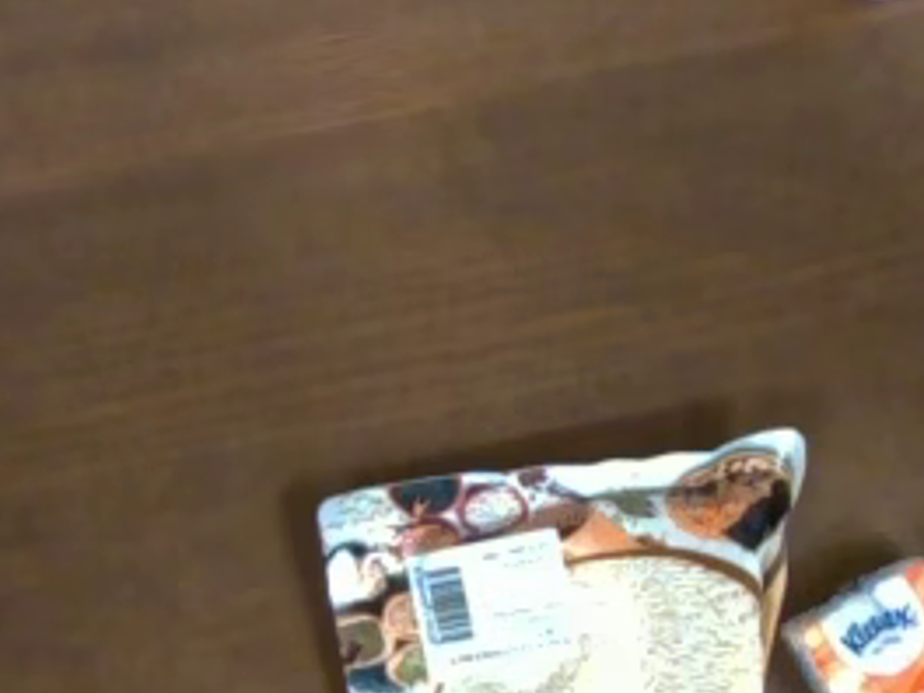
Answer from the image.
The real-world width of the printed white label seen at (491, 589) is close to five centimetres.
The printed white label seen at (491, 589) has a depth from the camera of thirty-six centimetres.
